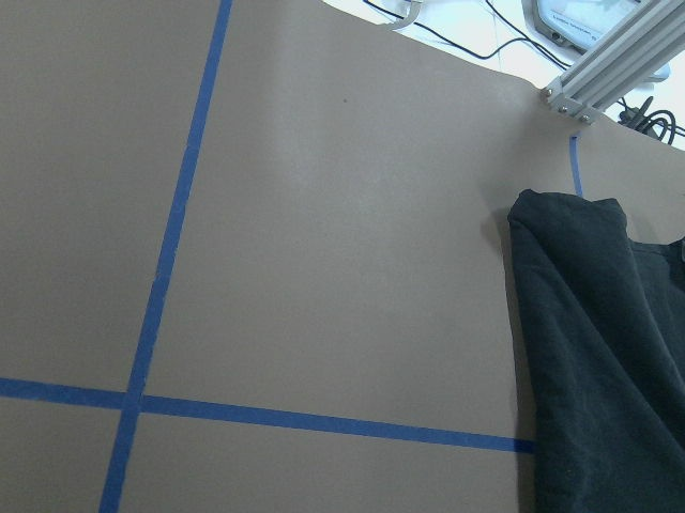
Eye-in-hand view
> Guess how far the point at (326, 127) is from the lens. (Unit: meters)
Estimated at 0.436 meters.
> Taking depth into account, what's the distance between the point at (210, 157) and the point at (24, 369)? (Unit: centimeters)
About 18.9 centimeters apart.
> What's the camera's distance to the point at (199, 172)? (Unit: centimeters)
It's about 37.0 centimeters away.
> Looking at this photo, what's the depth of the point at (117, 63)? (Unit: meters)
Roughly 0.379 meters.
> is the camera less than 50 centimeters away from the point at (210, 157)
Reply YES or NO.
YES
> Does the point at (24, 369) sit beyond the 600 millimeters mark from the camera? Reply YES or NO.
NO
